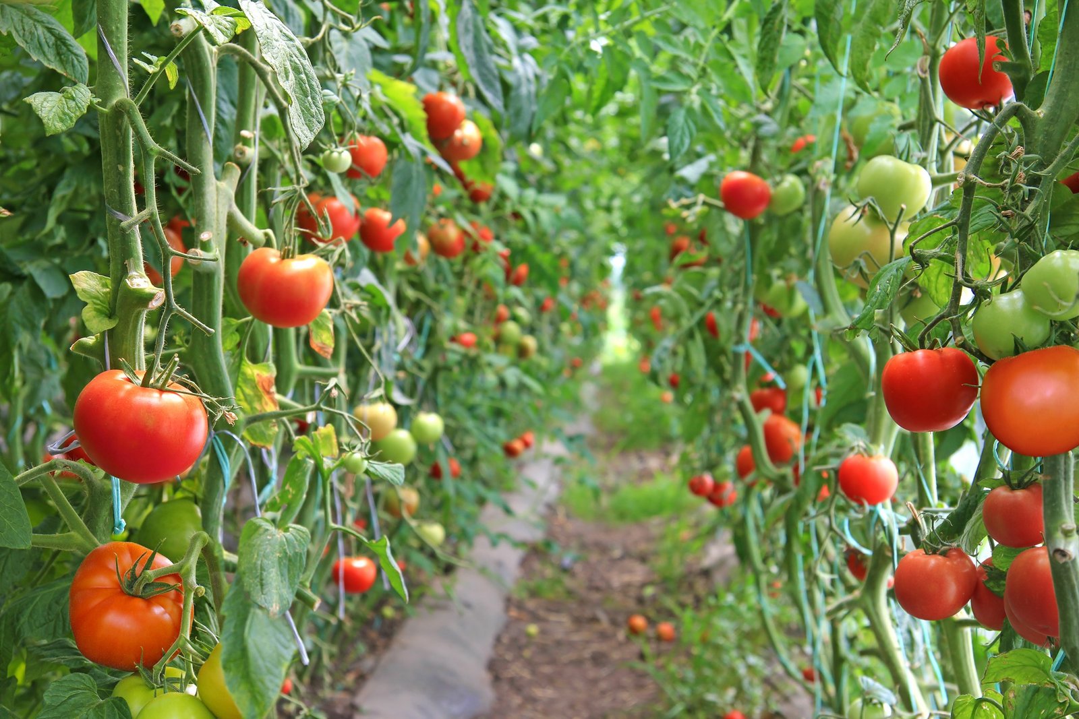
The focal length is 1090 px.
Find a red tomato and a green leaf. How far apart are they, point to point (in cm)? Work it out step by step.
Red tomato: at (139, 428), depth ~ 65.7 cm
Green leaf: at (272, 563), depth ~ 67.2 cm
Gap in the image plane ~ 11.3 cm
Depth gap = 67.2 - 65.7 = 1.5 cm
Distance = sqrt(gap in the image plane**2 + depth gap**2) = sqrt(11.3**2 + 1.5**2) = 11.4 cm
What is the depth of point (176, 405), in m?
0.672
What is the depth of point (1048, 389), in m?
0.613
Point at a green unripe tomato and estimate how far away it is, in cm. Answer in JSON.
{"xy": [862, 244], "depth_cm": 92.0}
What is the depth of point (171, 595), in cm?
72.8
